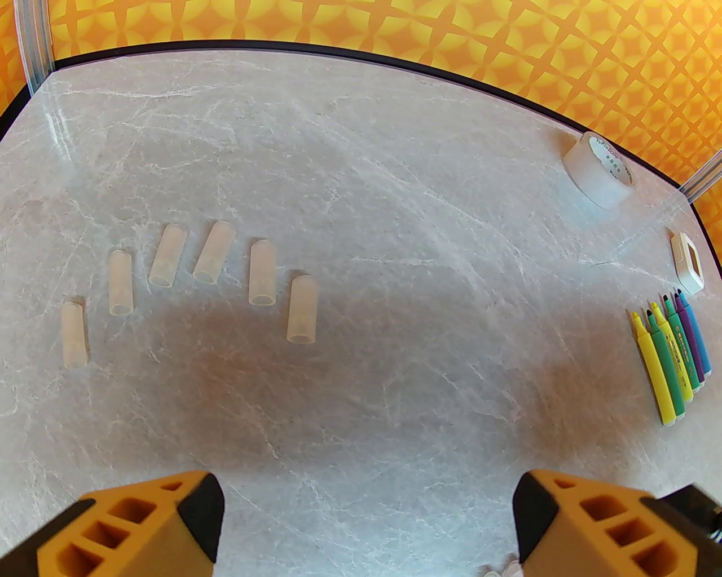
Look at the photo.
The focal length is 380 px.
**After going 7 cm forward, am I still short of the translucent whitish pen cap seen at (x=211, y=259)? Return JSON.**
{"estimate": true}

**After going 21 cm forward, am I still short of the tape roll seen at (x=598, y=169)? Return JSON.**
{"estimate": true}

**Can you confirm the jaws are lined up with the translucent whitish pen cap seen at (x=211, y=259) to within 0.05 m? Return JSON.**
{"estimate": false}

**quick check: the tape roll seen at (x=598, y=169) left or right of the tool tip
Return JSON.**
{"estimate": "right"}

